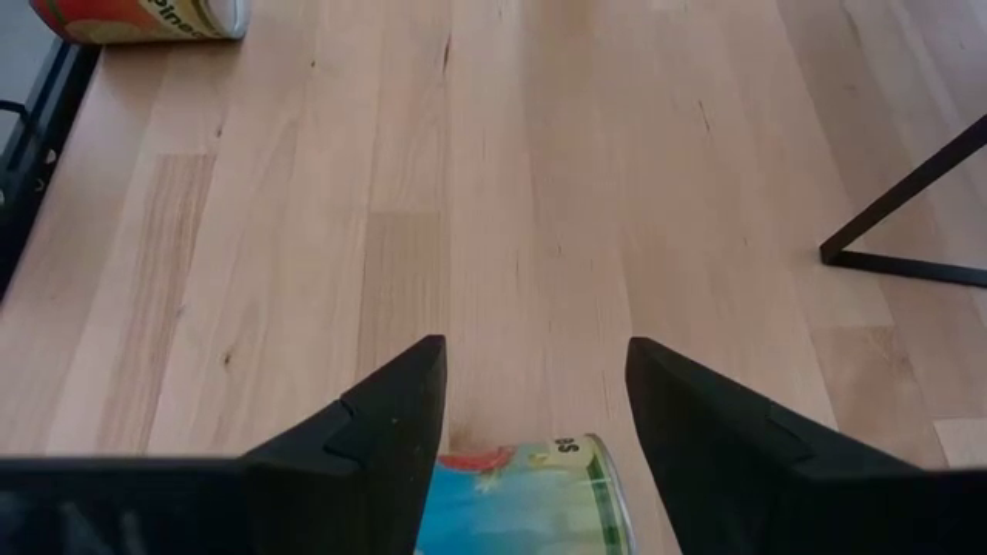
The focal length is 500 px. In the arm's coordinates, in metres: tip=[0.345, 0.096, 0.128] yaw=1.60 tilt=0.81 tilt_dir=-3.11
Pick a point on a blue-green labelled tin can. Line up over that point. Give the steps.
Blue-green labelled tin can: at (531, 497)
Spot straight below the gripper: (516, 447)
Error right in the picture ~ 0.002 m
Error up in the picture ~ -0.024 m
Picture right, in the arm's axes = (cos(yaw), sin(yaw)) = (cos(1.60), sin(1.60)) = (-0.029, 1.000)
Picture up, in the arm's axes = (-sin(yaw), cos(yaw)) = (-1.000, -0.029)
Move = error right * picture right + error up * picture up = 0.002 * (-0.029, 1.000) + (-0.024) * (-1.000, -0.029) = (0.024, 0.003) m
Goal = tip + move = (0.345, 0.096) + (0.024, 0.003) = (0.369, 0.099) m
Distance to move = sqrt(0.024**2 + 0.003**2) = 0.024 m
Lined up to begin with (within 0.02 m)? 0.024 >= 0.02, so no
